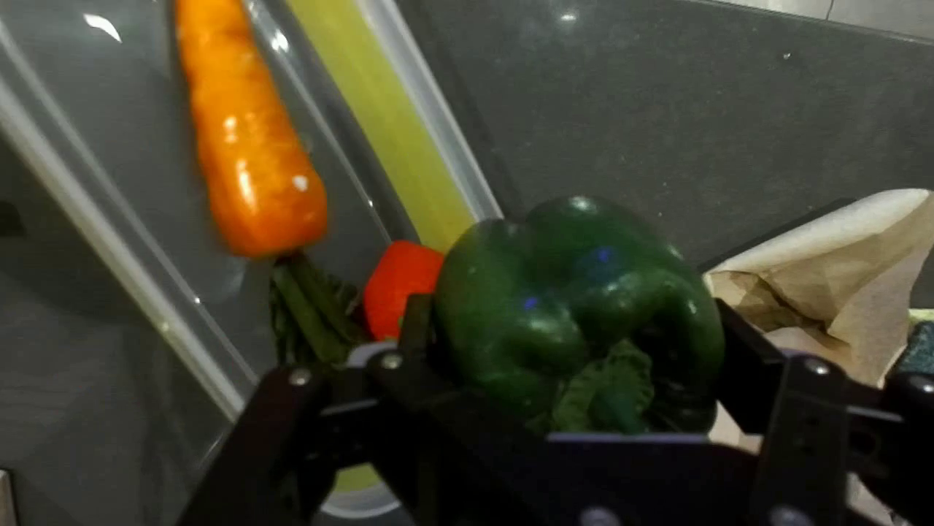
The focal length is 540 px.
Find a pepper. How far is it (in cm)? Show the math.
Location: (575, 307)
Endpoints: (436, 310), (718, 317)
Apparent size = sqrt((718 - 436)^2 + (317 - 310)^2) = 282 px
Actual size: about 7.0 cm
Distance from the camera = focal length * actual size / apparent size = 540 * 7.0 / 282 = 13.4 cm
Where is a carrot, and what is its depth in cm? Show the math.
Location: (264, 181)
Endpoints: (196, 134), (286, 111)
Apparent size = sqrt((286 - 196)^2 + (134 - 111)^2) = 93 px
Actual size: about 3.4 cm
Distance from the camera = focal length * actual size / apparent size = 540 * 3.4 / 93 = 19.7 cm
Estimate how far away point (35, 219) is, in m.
0.248
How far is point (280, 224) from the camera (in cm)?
20.4
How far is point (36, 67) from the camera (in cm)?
22.7
